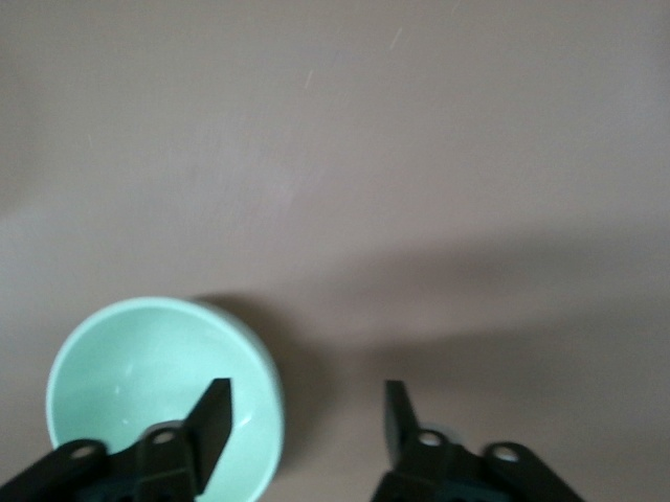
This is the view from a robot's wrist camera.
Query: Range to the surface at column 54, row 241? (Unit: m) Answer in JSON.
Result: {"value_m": 0.277}
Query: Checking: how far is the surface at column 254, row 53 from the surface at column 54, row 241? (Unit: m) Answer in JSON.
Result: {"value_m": 0.186}
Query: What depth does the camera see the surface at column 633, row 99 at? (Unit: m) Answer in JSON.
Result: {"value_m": 0.229}
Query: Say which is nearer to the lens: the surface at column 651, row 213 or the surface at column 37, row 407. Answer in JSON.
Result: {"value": "surface at column 651, row 213"}
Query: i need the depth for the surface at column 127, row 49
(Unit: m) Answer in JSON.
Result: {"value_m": 0.261}
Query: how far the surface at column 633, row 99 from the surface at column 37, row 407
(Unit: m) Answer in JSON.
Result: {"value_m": 0.437}
